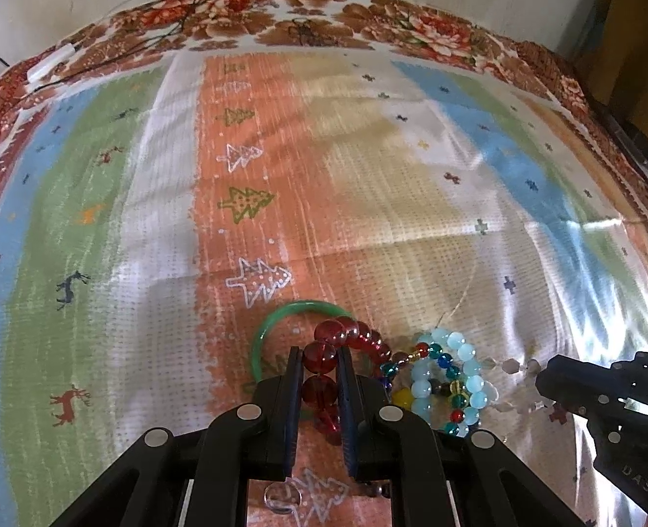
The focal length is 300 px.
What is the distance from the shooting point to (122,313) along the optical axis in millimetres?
162

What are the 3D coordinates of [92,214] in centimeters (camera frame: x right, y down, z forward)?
(-19.9, -4.7, 20.1)

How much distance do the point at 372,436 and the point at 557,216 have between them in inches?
13.93

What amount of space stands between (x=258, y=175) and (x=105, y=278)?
0.148 metres

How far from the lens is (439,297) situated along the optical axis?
201 mm

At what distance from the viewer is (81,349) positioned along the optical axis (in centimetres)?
14.2

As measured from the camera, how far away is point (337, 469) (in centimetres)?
13.6

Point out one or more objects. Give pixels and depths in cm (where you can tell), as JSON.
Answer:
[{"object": "small ring", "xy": [281, 498]}, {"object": "patterned cloth", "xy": [362, 180], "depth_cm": 25.4}, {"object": "green bangle", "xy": [281, 325]}, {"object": "red bead bracelet", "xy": [353, 334]}]

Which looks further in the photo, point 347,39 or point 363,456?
point 347,39

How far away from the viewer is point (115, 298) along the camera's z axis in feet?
0.544

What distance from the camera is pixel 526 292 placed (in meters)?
0.212

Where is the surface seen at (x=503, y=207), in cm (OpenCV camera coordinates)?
(18.1, -5.9, 26.2)

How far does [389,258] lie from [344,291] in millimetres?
44

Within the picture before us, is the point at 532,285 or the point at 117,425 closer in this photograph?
the point at 117,425

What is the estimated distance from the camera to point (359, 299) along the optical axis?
195 mm

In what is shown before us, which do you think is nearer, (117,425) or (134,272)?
(117,425)

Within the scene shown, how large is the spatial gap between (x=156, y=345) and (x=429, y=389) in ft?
0.541

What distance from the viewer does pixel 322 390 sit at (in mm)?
110
